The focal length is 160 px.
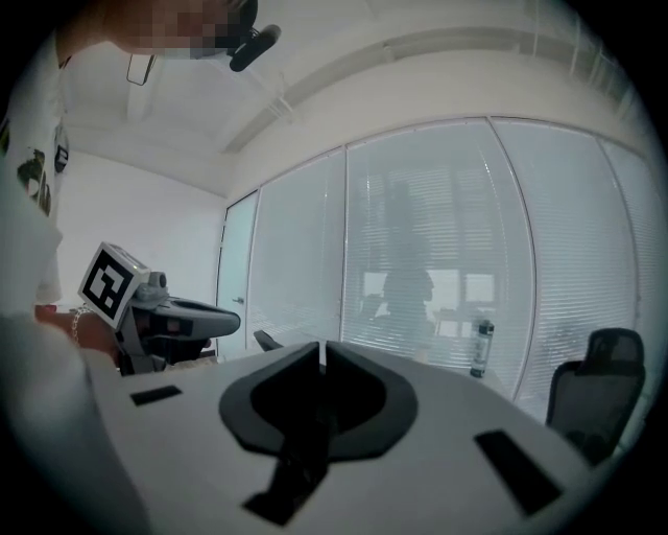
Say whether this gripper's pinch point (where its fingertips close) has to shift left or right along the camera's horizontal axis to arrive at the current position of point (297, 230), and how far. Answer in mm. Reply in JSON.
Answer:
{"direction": "left", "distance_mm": 258}

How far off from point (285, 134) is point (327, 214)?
1.396m

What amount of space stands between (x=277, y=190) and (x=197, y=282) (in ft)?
5.553

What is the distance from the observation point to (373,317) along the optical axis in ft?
2.751

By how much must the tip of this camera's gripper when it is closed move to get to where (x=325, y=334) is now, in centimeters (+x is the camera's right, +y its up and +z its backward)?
(-3.0, -40.3, -88.9)

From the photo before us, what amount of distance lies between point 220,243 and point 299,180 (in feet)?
5.472

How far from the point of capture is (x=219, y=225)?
210.3cm

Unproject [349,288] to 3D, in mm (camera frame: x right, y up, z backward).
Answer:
(111, -139, -945)

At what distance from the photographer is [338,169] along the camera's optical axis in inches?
43.24

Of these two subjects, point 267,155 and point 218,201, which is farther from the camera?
point 218,201

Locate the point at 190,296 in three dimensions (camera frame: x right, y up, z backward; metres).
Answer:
(-1.930, -0.416, -1.731)

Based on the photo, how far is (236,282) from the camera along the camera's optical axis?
1710 millimetres

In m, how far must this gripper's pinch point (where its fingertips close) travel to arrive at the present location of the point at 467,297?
0.814

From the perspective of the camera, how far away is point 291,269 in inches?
48.43

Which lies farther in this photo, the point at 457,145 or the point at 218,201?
the point at 218,201

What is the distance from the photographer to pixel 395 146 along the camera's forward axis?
879mm

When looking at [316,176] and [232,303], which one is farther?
[232,303]

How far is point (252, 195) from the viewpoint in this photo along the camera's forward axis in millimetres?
1765

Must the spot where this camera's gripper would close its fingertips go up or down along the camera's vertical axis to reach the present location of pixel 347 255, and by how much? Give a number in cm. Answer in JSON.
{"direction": "up", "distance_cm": 11.9}

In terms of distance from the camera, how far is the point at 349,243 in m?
0.982

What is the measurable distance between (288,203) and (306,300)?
0.876m

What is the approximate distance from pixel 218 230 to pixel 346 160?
2116 millimetres

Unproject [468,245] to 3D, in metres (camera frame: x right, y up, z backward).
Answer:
(0.665, 0.102, -0.619)

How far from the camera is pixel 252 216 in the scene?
167.8 centimetres

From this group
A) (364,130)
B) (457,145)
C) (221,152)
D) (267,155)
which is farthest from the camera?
(221,152)

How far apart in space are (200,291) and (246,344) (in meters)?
1.121

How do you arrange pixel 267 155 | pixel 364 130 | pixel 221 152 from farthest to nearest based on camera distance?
pixel 221 152, pixel 267 155, pixel 364 130
